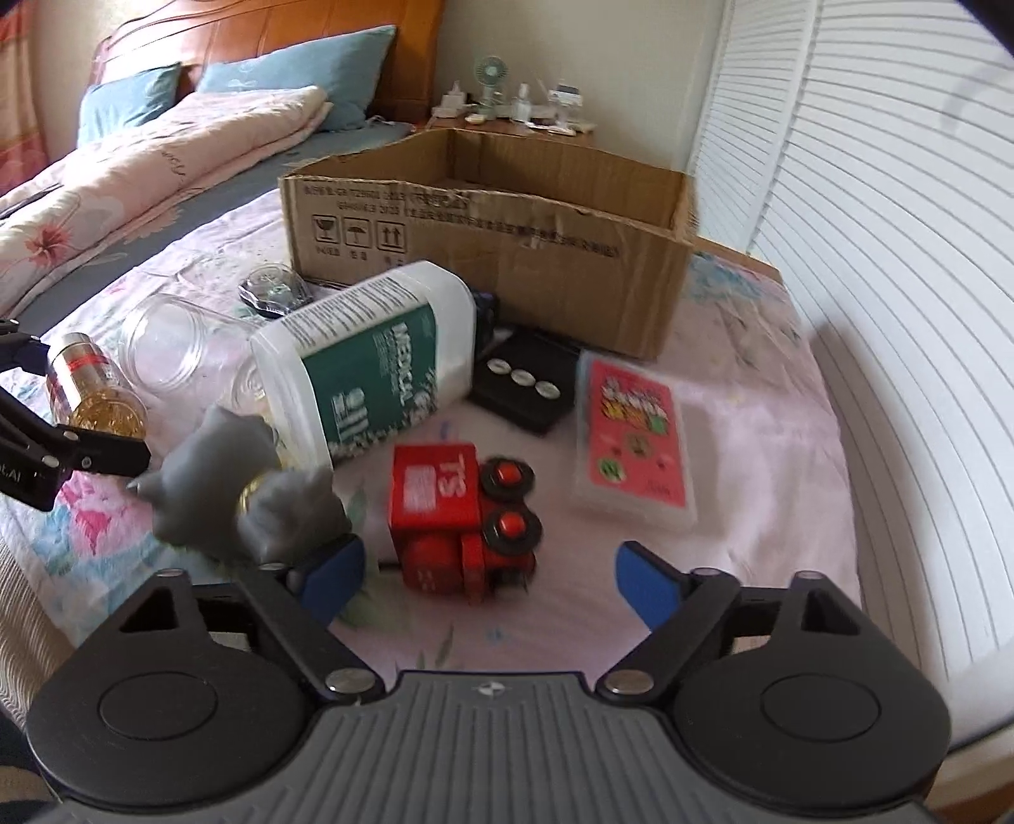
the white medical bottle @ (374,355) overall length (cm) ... 9.1
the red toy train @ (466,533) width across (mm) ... 49
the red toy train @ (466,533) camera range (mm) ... 149
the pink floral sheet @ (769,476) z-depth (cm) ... 20.6
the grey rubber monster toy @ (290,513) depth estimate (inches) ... 5.0
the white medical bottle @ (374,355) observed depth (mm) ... 166
